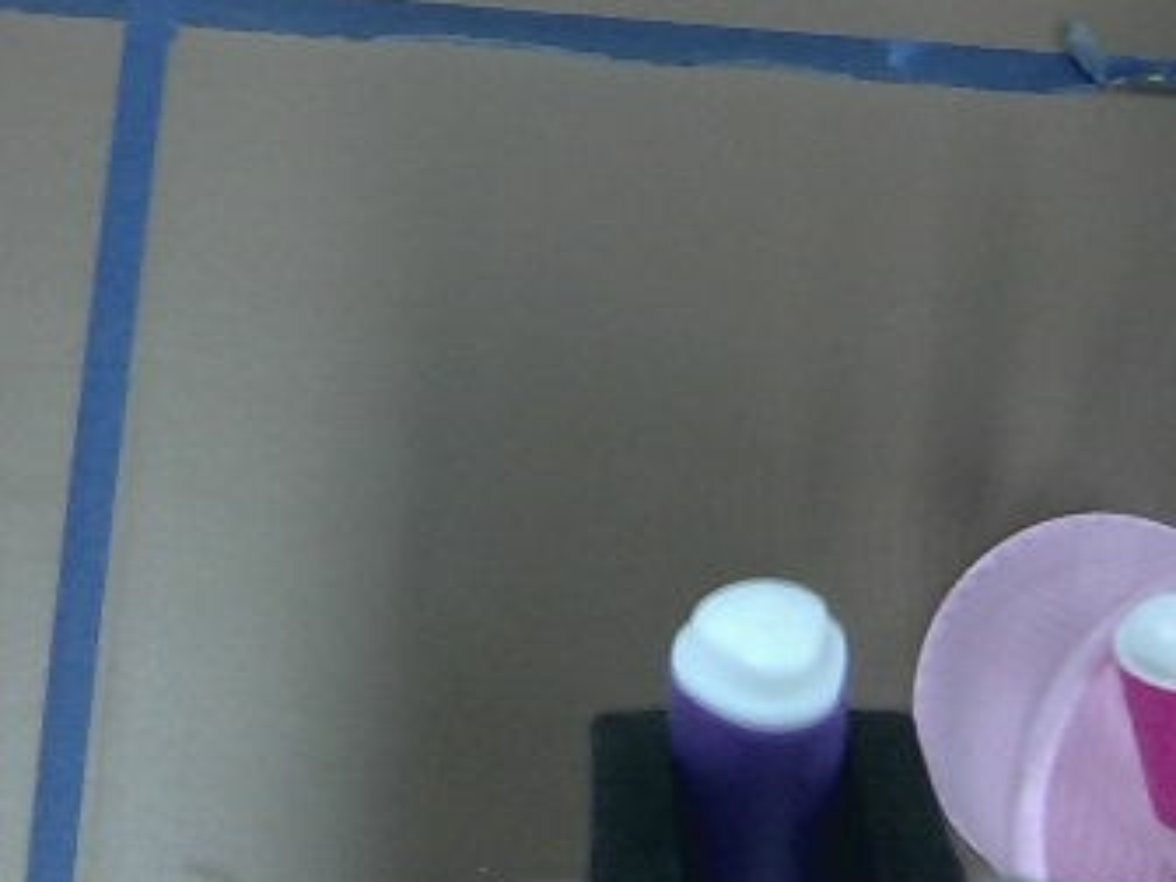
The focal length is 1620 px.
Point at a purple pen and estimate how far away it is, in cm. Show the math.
Pixel: (761, 659)
Edge pixels: (687, 822), (831, 822)
Apparent span = 831 - 687 = 144 px
Actual span ~ 1.2 cm
Depth = focal length * actual span / apparent span = 1620 * 1.2 / 144 = 13.5 cm
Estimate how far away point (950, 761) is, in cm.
31.9
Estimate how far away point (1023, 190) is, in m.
0.367
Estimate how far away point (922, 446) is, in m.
0.361
